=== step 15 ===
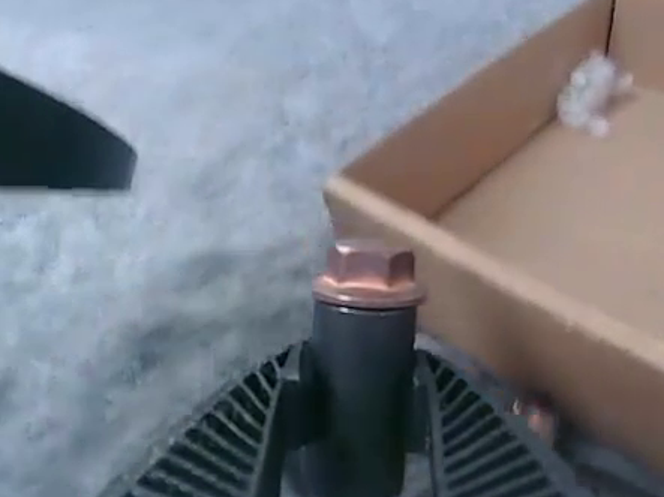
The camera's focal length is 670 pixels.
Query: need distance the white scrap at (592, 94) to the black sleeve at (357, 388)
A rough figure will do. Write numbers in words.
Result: Seven inches
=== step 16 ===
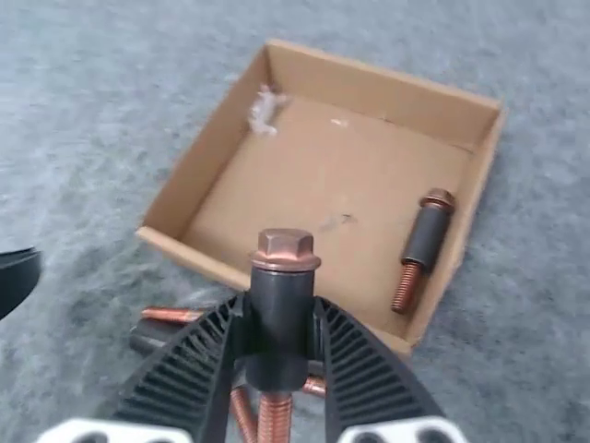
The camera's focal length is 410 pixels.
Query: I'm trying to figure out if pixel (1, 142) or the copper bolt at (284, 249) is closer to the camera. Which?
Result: The copper bolt at (284, 249)
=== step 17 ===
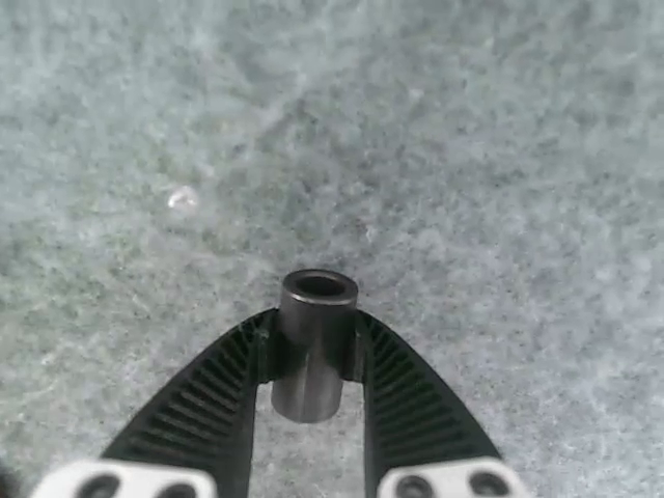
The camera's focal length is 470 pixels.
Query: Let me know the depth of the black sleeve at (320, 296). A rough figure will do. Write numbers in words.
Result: Four inches
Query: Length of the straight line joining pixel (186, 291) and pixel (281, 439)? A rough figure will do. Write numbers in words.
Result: Two inches
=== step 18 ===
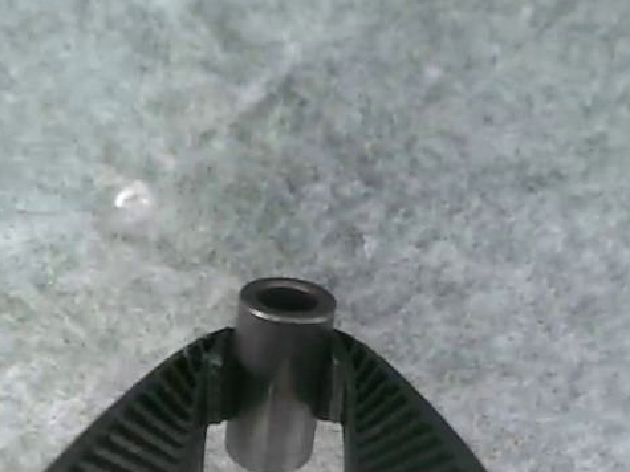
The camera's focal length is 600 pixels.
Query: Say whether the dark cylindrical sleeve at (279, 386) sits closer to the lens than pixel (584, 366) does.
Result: Yes
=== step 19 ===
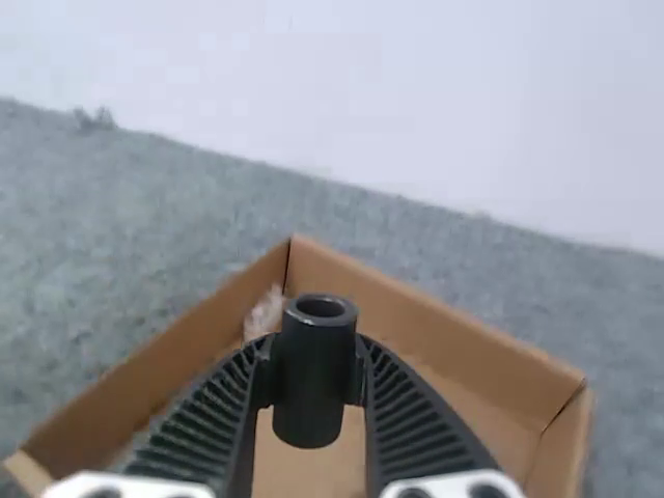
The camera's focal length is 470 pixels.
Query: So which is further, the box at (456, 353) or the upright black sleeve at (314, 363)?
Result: The box
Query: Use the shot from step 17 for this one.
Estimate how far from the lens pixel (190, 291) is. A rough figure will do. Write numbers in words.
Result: Five inches
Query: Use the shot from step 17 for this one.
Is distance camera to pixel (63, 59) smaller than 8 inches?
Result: Yes
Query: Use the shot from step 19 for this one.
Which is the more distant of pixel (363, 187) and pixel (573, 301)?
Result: Pixel (363, 187)
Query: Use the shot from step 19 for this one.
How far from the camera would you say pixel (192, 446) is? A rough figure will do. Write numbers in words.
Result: Three inches
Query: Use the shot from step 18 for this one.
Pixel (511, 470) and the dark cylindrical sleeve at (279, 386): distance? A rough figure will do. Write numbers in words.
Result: Three inches
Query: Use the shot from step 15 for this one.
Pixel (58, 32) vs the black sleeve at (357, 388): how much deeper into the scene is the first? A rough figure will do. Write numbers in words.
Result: Fourteen inches
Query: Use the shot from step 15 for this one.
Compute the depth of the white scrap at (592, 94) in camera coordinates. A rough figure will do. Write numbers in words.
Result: Nine inches
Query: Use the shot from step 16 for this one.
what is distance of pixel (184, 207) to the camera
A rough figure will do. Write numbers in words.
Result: Ten inches
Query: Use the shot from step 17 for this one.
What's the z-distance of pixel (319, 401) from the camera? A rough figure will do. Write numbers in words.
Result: Five inches
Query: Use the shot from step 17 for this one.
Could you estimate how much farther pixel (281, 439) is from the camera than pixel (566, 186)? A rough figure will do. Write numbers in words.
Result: One inch
